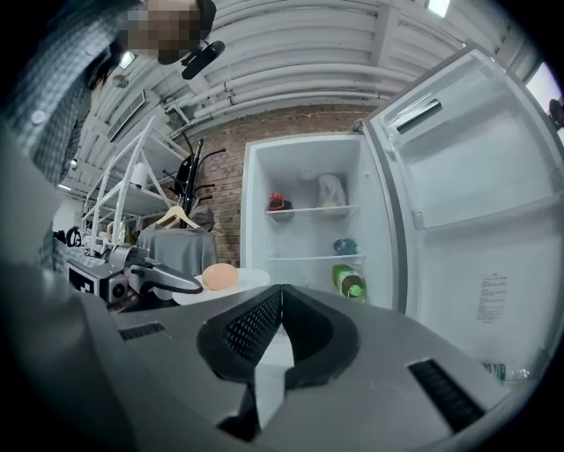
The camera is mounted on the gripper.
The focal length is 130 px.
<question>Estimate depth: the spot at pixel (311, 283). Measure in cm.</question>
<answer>Somewhere near 75.3 cm.</answer>
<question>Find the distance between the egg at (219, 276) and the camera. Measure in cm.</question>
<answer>Somewhere near 17.7 cm.</answer>
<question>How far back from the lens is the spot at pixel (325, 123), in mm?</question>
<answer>Approximately 1050 mm.</answer>
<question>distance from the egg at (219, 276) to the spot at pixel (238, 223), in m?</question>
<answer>roughly 0.896 m</answer>
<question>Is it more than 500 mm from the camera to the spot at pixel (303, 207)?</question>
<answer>yes</answer>
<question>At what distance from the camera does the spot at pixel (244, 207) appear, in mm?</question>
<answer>About 433 mm from the camera.</answer>
